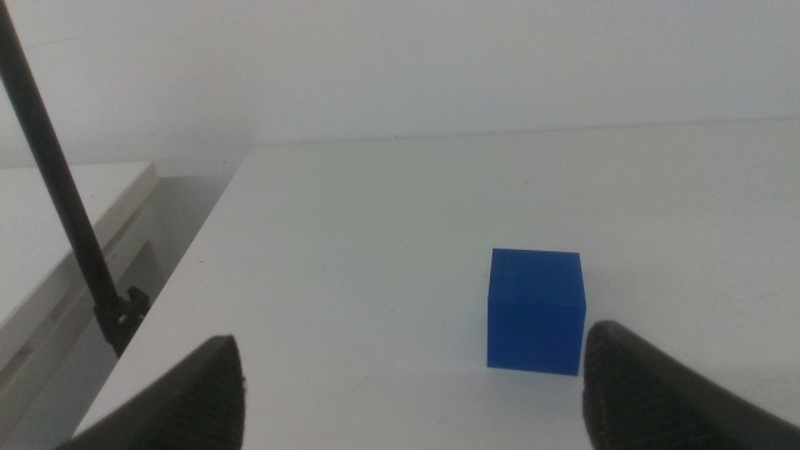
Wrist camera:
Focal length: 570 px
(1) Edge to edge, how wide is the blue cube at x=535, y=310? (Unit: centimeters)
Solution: about 5.0 cm
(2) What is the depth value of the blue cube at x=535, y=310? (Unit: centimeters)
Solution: about 30.3 cm
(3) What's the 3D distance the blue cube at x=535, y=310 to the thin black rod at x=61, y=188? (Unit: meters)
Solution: about 0.345 m
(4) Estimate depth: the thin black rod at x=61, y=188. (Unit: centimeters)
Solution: about 41.4 cm
